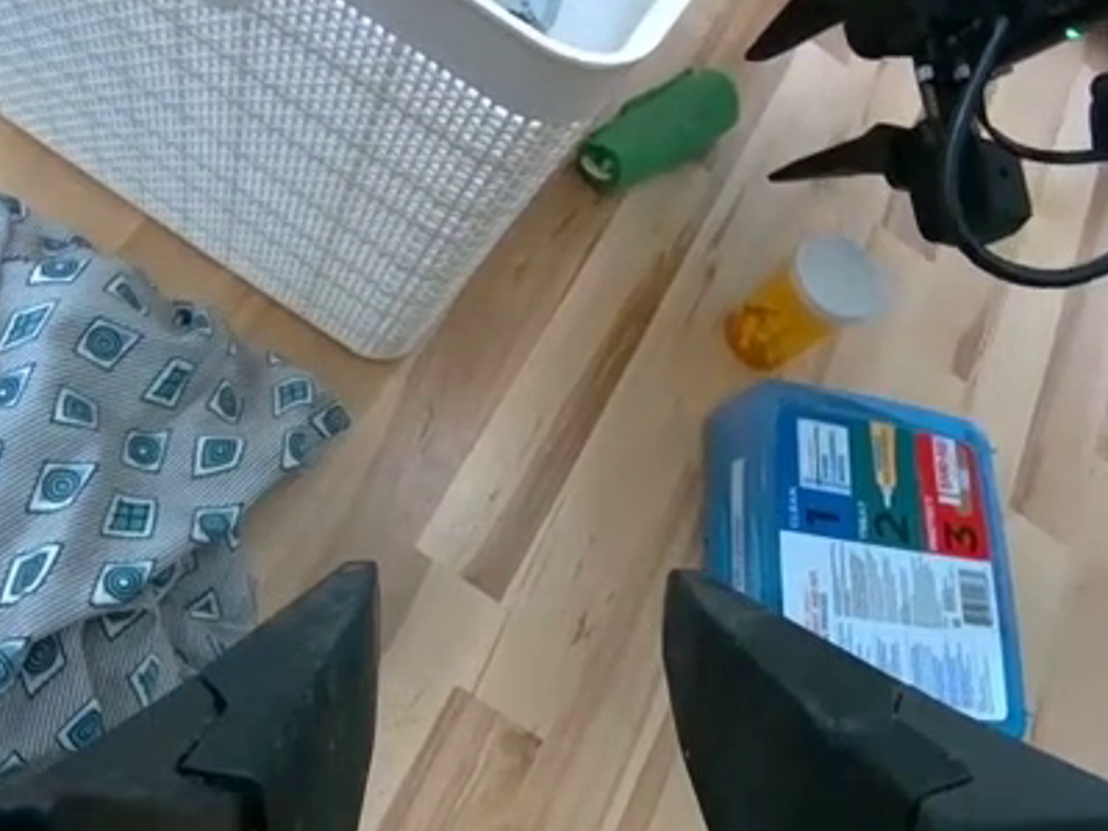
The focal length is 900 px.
object width the green roll at (x=665, y=129) ... 4.2cm
the white cap at (x=840, y=279) z-depth ... 41.2cm
viewer distance to the green roll at (x=665, y=129) ... 46.9cm
